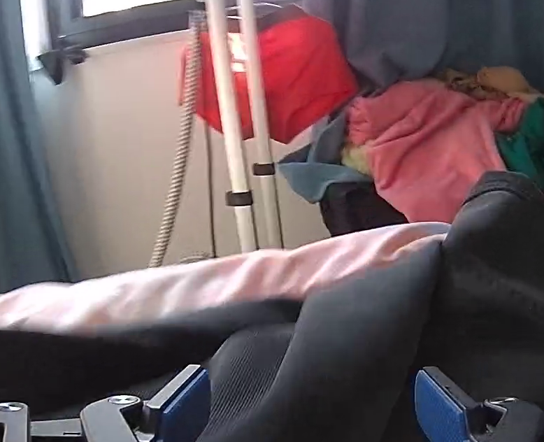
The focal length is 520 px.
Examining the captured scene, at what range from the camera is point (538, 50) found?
1316 mm

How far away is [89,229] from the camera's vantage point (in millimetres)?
1563

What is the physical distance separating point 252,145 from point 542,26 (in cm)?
91.6

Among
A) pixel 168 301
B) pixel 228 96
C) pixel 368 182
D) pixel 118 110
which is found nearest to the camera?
pixel 168 301

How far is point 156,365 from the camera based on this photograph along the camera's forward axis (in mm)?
220

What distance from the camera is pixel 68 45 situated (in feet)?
4.49

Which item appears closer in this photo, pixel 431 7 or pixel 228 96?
pixel 228 96

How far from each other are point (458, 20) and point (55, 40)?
1.11 metres

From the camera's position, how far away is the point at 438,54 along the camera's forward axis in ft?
4.21

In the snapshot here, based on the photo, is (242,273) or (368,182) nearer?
(242,273)

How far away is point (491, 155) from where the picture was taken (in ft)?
3.45

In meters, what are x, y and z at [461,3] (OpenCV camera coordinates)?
(0.503, -0.598, 1.276)

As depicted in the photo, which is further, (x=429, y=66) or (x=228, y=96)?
(x=429, y=66)

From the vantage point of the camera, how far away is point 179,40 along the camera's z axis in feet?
4.58

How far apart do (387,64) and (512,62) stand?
38.2cm

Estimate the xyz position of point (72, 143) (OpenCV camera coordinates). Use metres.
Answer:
(-0.593, -0.237, 1.473)

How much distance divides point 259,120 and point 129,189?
62.3 centimetres

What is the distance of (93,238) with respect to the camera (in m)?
1.58

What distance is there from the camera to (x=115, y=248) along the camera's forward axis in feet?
5.21

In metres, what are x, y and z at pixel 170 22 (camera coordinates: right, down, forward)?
(-0.288, -0.556, 1.377)

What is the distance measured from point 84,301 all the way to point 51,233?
128.1 centimetres

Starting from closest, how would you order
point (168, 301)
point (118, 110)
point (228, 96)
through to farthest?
1. point (168, 301)
2. point (228, 96)
3. point (118, 110)

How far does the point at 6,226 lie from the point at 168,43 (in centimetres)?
70.7
